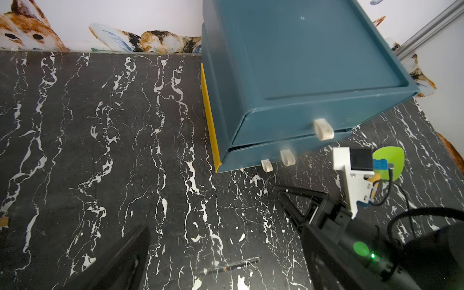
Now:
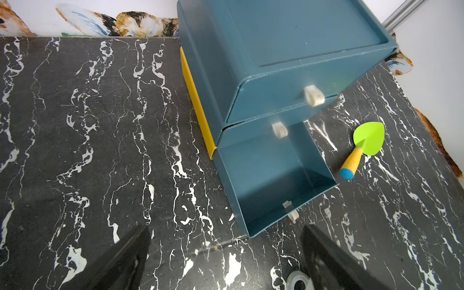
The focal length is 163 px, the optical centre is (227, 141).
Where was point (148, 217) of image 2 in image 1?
[160, 232]
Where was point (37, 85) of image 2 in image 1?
[66, 97]
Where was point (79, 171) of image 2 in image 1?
[98, 181]
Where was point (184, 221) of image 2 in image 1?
[194, 238]
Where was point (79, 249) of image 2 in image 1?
[94, 259]
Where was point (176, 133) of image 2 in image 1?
[191, 149]
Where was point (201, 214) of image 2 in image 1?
[212, 232]
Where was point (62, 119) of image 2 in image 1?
[87, 130]
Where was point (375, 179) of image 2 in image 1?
[394, 208]
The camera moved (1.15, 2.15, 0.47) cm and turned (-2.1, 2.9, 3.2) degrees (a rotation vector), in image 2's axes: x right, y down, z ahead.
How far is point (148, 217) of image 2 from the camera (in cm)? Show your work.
Same point in image 1: (160, 232)
Lens distortion: small, but non-square pixels can throw off triangulation
Depth by eye: about 27.0 cm
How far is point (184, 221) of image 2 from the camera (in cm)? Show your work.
Same point in image 1: (194, 238)
Lens distortion: small, but non-square pixels can throw off triangulation
Depth by eye: about 27.8 cm
